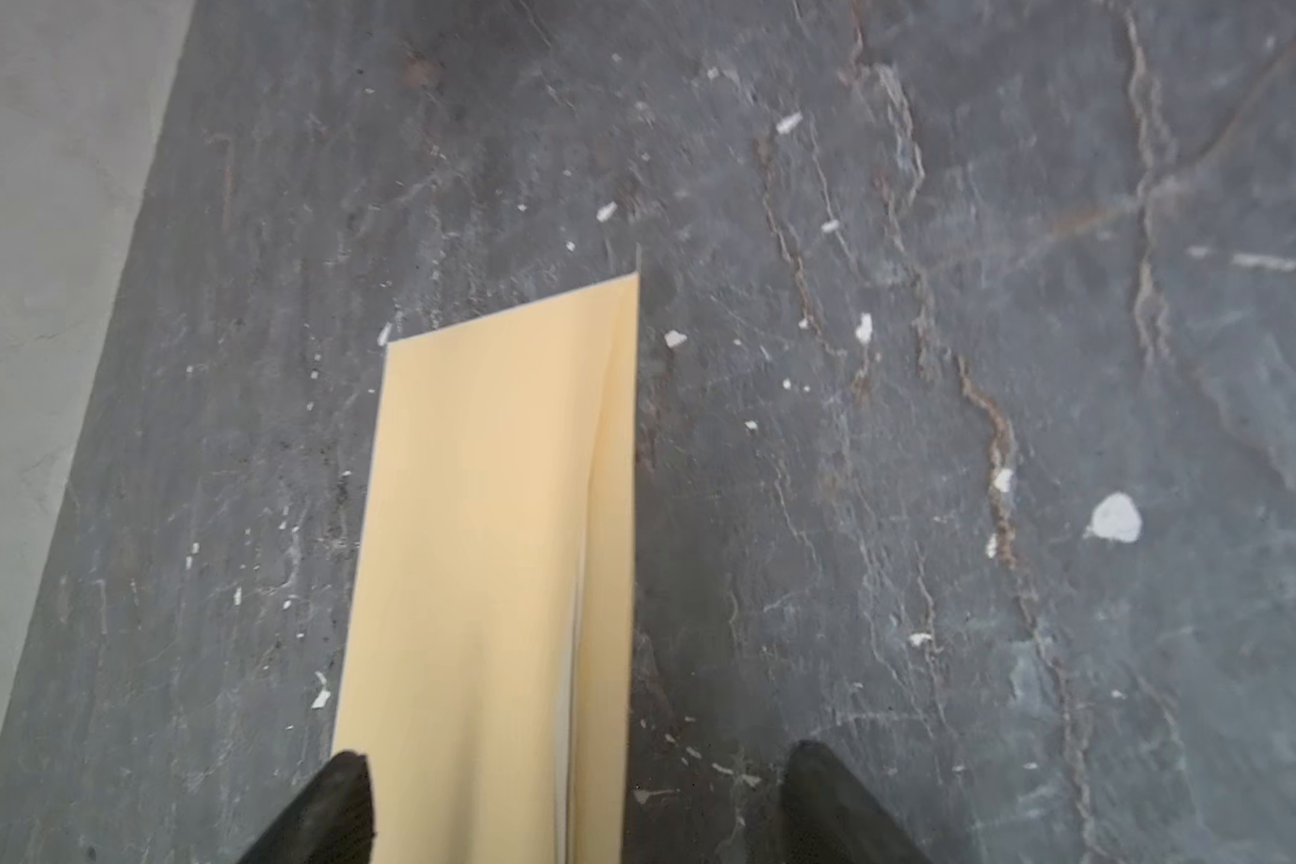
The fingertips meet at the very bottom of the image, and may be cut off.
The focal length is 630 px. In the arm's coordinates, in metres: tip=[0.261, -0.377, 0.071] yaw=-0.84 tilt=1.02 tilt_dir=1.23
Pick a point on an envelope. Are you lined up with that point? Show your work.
Envelope: at (488, 581)
Going straight down, the gripper lands at: (726, 767)
Offset right in the picture ≈ -0.069 m
Offset up in the picture ≈ 0.043 m
Picture right, in the arm's axes = (cos(yaw), sin(yaw)) = (cos(-0.84), sin(-0.84)) = (0.667, -0.745)
Picture up, in the arm's axes = (-sin(yaw), cos(yaw)) = (0.745, 0.667)
Move = offset right * picture right + offset up * picture up = -0.069 * (0.667, -0.745) + 0.043 * (0.745, 0.667) = (-0.014, 0.080) m
Target = tip + move = (0.261, -0.377) + (-0.014, 0.080) = (0.247, -0.297) m
Distance to move = sqrt((-0.014)^2 + 0.080^2) = 0.081 m
Lined up (within 0.02 m)? 0.081 >= 0.02, so no
